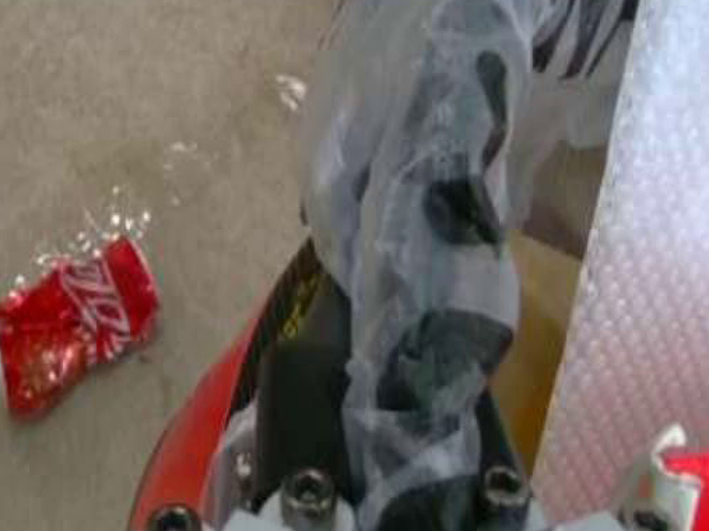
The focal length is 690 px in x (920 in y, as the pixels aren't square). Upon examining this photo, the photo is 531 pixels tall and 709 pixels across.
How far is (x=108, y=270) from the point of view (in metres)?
0.475

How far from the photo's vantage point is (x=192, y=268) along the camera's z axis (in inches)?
21.91

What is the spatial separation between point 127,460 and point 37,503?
0.212 feet

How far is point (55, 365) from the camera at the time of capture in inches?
17.73

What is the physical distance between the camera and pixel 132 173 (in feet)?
1.874

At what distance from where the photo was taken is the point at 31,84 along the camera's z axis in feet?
1.862

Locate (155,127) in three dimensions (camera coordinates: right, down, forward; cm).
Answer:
(-17.6, -9.1, 60.0)

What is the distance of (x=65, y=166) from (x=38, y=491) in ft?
0.681

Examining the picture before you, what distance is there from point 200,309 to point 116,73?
19.0cm

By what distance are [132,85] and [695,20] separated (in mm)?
556

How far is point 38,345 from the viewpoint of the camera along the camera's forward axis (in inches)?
17.43

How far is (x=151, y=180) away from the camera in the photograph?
575 mm

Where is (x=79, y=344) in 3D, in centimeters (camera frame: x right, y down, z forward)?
(-19.3, 4.1, 46.5)

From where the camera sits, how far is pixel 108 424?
0.476 metres

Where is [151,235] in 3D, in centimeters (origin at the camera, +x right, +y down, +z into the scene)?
(-16.7, -1.8, 55.5)

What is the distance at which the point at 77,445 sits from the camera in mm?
462
